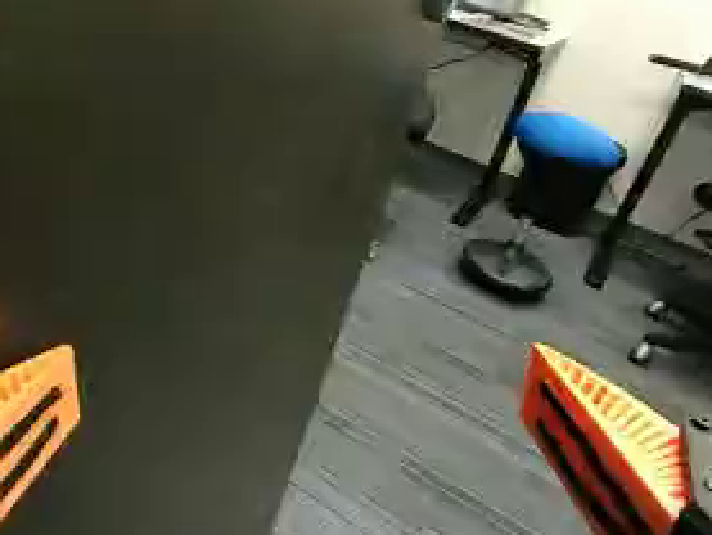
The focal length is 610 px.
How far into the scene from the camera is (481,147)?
120.77 inches

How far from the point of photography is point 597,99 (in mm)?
2734

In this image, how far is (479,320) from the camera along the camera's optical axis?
2.027m

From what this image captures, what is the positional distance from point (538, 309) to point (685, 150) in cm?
107.8

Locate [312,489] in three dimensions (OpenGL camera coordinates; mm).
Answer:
(-95, -448, -1273)

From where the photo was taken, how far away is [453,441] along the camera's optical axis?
1520mm

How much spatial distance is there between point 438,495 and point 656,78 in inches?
81.13

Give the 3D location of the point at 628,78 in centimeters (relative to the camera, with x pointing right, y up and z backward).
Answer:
(112.1, 79.6, -265.6)

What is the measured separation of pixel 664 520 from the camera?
12.8cm

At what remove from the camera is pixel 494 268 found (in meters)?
2.217

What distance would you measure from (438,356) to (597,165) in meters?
0.723

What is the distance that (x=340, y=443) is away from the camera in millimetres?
1399

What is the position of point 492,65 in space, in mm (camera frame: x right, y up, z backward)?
(622, 947, -2891)

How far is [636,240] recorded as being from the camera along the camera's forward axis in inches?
113.97

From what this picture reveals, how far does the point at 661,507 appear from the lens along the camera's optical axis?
0.128 metres
